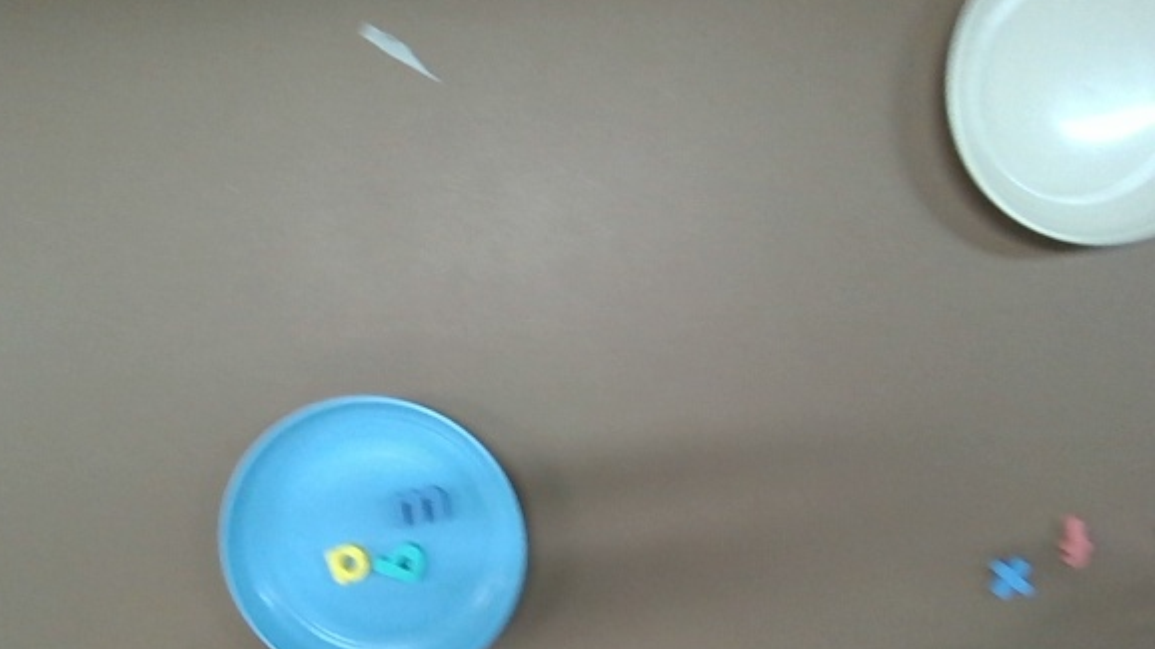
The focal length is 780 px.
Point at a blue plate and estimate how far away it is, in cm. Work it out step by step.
Pixel: (370, 528)
Endpoints: (220, 544), (526, 544)
Size in pixels = 526 - 220 = 306 px
Physical size ~ 20.0 cm
Distance from the camera = focal length * physical size / size in pixels = 780 * 20.0 / 306 = 51.0 cm
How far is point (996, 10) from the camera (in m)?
0.470
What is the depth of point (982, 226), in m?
0.499
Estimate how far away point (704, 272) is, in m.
0.503
